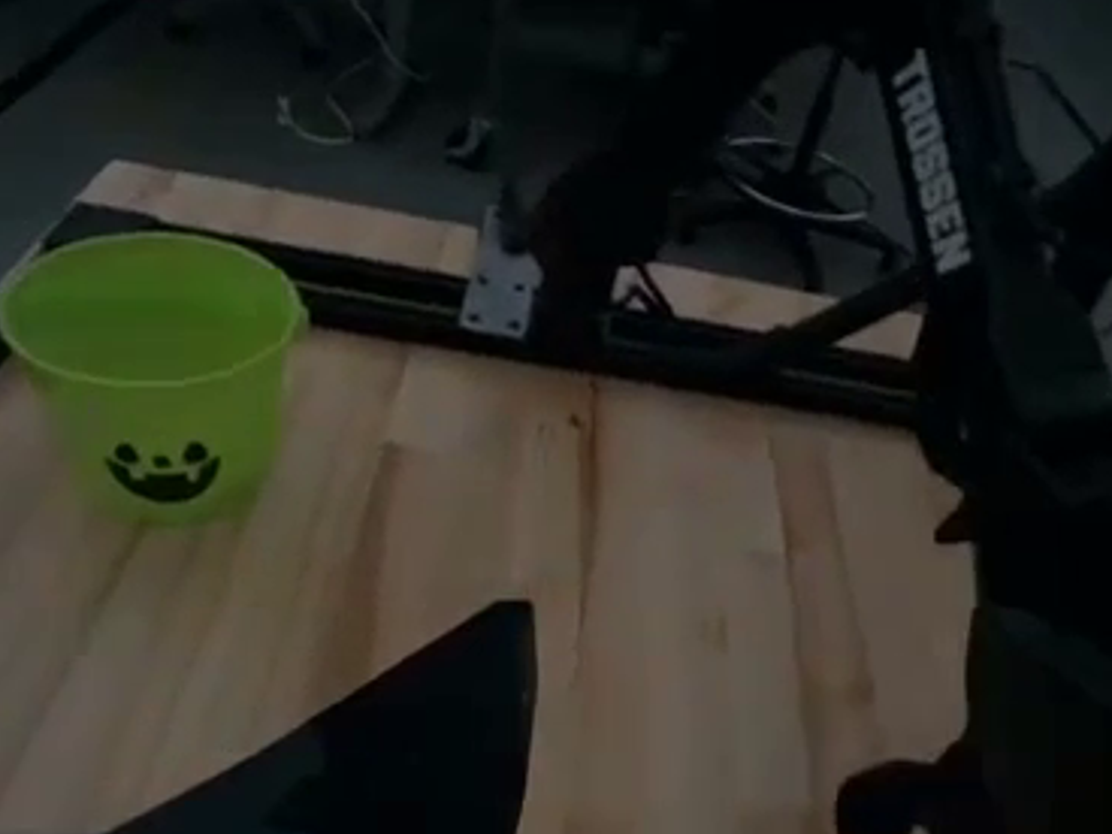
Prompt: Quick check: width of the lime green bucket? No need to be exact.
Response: 14 centimetres

